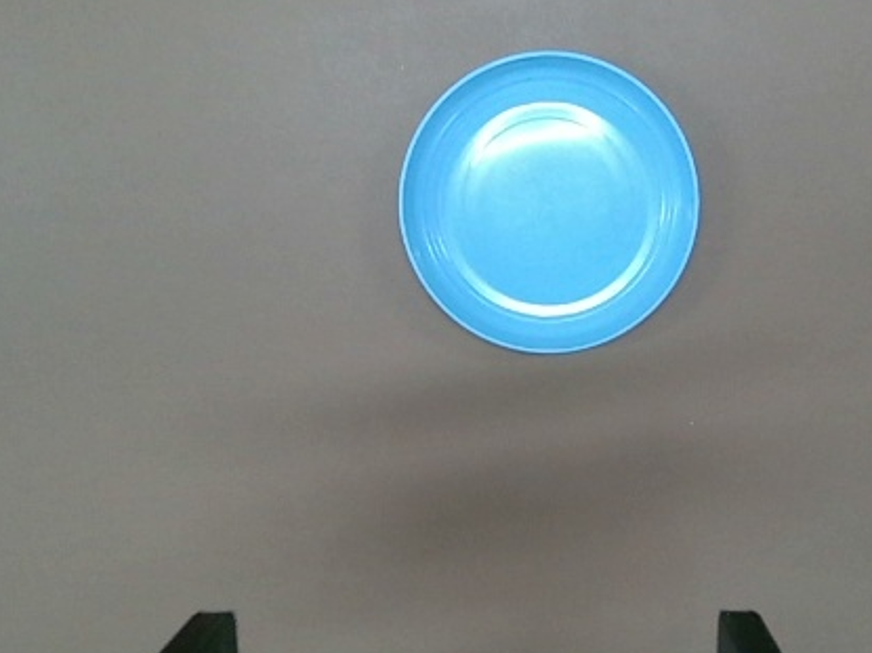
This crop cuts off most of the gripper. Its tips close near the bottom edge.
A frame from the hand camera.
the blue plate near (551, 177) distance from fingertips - 420 mm
